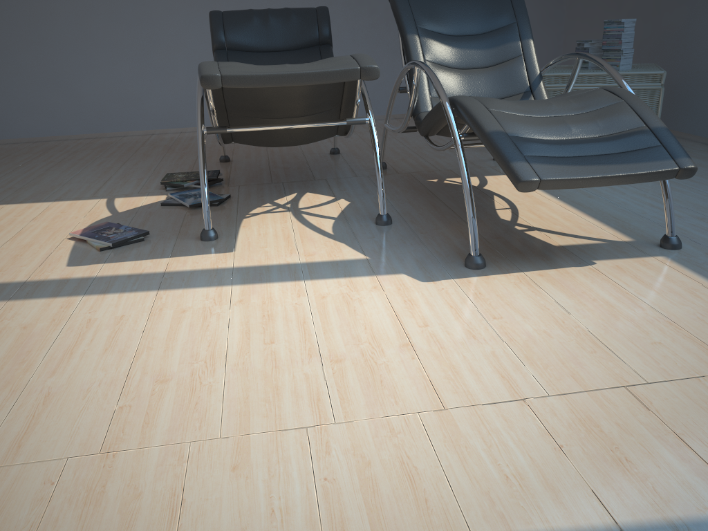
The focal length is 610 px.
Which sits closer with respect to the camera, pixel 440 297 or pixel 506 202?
pixel 440 297

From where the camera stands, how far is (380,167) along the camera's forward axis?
107 inches

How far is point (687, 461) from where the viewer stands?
1.19m

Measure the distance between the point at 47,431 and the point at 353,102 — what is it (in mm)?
2076

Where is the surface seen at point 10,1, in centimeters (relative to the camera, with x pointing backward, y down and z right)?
(-501, -216, -281)

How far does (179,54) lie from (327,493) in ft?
16.4

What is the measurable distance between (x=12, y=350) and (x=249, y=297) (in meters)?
0.70

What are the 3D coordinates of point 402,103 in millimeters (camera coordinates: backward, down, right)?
(-5799, -1533, 461)

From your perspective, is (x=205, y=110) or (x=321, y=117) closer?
(x=321, y=117)

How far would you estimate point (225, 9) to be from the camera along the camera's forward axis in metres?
5.28

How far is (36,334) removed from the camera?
1.82m

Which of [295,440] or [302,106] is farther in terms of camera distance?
[302,106]

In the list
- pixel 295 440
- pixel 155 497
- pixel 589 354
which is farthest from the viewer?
pixel 589 354

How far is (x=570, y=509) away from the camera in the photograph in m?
1.09

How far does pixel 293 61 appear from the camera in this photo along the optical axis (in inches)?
143

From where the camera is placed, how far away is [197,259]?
238 cm

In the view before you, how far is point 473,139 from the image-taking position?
2.27 m

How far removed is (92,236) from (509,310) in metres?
1.79

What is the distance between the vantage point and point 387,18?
18.1 ft

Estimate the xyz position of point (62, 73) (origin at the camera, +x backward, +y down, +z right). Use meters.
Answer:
(-5.26, -1.65, -2.50)

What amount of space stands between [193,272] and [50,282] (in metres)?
0.51

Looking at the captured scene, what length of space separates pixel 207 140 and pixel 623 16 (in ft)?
11.5

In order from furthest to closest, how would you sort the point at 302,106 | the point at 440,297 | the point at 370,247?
1. the point at 302,106
2. the point at 370,247
3. the point at 440,297
